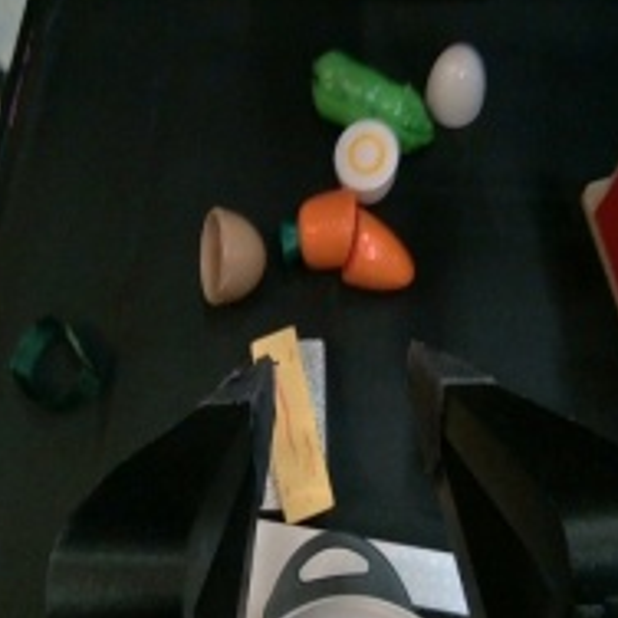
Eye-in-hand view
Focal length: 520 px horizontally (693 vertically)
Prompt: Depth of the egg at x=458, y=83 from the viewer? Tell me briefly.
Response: Depth: 0.321 metres.

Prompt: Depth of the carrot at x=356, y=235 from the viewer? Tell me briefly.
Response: Depth: 0.298 metres.

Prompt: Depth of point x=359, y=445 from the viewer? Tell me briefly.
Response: Depth: 0.287 metres.

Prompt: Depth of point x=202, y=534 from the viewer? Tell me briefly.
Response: Depth: 0.078 metres.

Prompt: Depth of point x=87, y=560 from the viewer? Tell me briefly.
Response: Depth: 0.071 metres.

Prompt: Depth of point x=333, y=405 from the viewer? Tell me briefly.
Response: Depth: 0.296 metres.

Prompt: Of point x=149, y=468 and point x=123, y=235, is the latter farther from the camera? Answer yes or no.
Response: yes

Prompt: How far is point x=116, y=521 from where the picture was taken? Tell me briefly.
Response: 0.076 metres from the camera.

